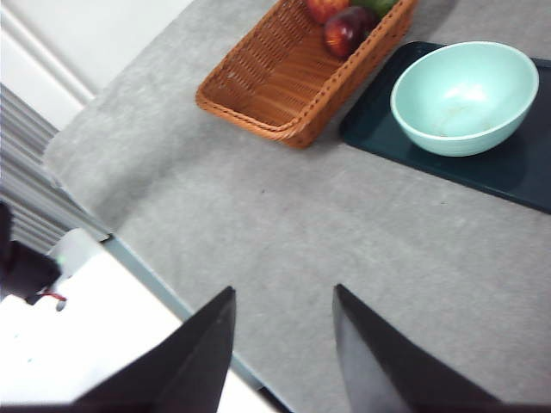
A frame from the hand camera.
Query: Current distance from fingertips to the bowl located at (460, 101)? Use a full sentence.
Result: The straight-line distance between the gripper tips and the bowl located at (460, 101) is 365 mm.
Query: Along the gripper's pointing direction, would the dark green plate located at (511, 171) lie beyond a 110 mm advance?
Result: yes
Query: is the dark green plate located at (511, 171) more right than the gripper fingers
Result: yes
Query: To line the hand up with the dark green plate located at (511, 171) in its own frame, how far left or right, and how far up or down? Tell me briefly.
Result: Shift 206 mm right and 27 mm down.
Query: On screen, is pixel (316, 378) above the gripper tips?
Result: No.
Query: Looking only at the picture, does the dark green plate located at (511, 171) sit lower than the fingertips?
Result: No.
